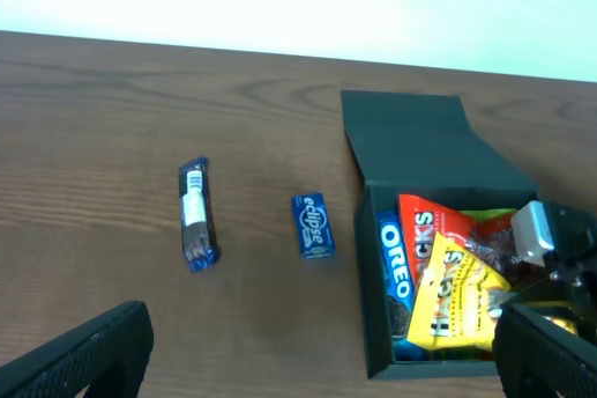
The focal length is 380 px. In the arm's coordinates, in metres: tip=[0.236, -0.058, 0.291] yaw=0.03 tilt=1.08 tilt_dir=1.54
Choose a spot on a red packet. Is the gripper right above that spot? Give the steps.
Red packet: pixel (426, 218)
Going straight down, the gripper lands: below the picture
Error right in the picture ≈ 0.144 m
Error up in the picture ≈ 0.185 m
Picture right, in the arm's axes = (cos(yaw), sin(yaw)) = (cos(0.03), sin(0.03)) = (1.000, 0.030)
Picture up, in the arm's axes = (-sin(yaw), cos(yaw)) = (-0.030, 1.000)
Move = error right × picture right + error up × picture up = 0.144 × (1.000, 0.030) + 0.185 × (-0.030, 1.000) = (0.138, 0.189) m
New position = tip + move = (0.236, -0.058) + (0.138, 0.189) = (0.374, 0.131) m
Distance to move = √(0.138² + 0.189²) = 0.234 m
Lined up (within 0.02 m)? 0.234 ≥ 0.02, so no
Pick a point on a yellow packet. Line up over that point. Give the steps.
Yellow packet: pixel (452, 322)
Going straight down, the gripper lands: below the picture
Error right in the picture ≈ 0.152 m
Error up in the picture ≈ 0.075 m
Picture right, in the arm's axes = (cos(yaw), sin(yaw)) = (cos(0.03), sin(0.03)) = (1.000, 0.030)
Picture up, in the arm's axes = (-sin(yaw), cos(yaw)) = (-0.030, 1.000)
Move = error right × picture right + error up × picture up = 0.152 × (1.000, 0.030) + 0.075 × (-0.030, 1.000) = (0.150, 0.080) m
New position = tip + move = (0.236, -0.058) + (0.150, 0.080) = (0.386, 0.022) m
Distance to move = √(0.150² + 0.080²) = 0.170 m
Lined up before the move (within 0.02 m)? 0.170 ≥ 0.02, so no
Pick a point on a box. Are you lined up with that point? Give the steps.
Box: pixel (424, 156)
Going straight down, the gripper lands: below the picture
Error right in the picture ≈ 0.161 m
Error up in the picture ≈ 0.283 m
Picture right, in the arm's axes = (cos(yaw), sin(yaw)) = (cos(0.03), sin(0.03)) = (1.000, 0.030)
Picture up, in the arm's axes = (-sin(yaw), cos(yaw)) = (-0.030, 1.000)
Move = error right × picture right + error up × picture up = 0.161 × (1.000, 0.030) + 0.283 × (-0.030, 1.000) = (0.153, 0.288) m
New position = tip + move = (0.236, -0.058) + (0.153, 0.288) = (0.389, 0.230) m
Distance to move = √(0.153² + 0.288²) = 0.326 m
Lined up (within 0.02 m)? 0.326 ≥ 0.02, so no
